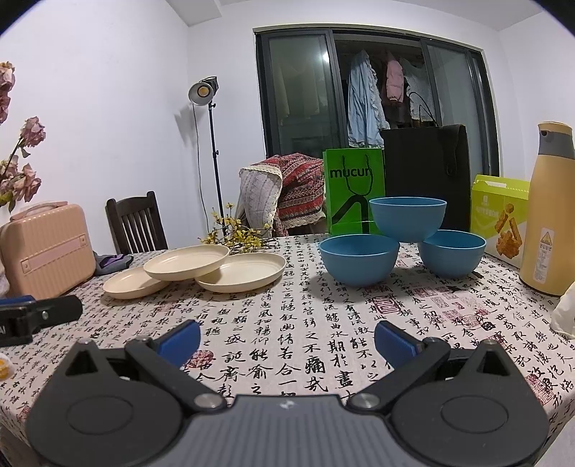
Given point 343,253 and point 432,109, the farther one from the lens is point 432,109.
The distance from the camera to point 105,177 is 37.6 inches.
The estimated depth of point 343,132 from the camera is 82.0 inches.
Comparing how far point 335,131 and point 410,209 are from the camera, the nearer is point 410,209.
Point 125,332 lies at roughly 15.0 inches from the camera.
